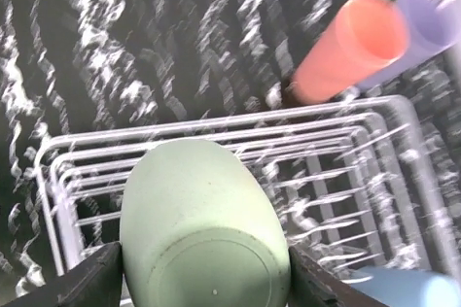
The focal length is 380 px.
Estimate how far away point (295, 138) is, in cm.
51.5
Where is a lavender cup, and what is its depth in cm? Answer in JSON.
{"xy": [430, 19], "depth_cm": 48.5}
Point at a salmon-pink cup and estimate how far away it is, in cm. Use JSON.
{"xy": [352, 49], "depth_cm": 41.7}
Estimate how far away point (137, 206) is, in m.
0.139
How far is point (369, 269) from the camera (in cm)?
45.4
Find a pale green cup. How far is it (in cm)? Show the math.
Position in the image: (201, 247)
Edges: (124, 269), (279, 223)
Span in pixels = √((279 − 124)² + (269 − 223)²) = 162 px
True span ≈ 5.4 cm
Distance = focal length × true span / span in pixels = 380 × 5.4 / 162 = 12.7 cm
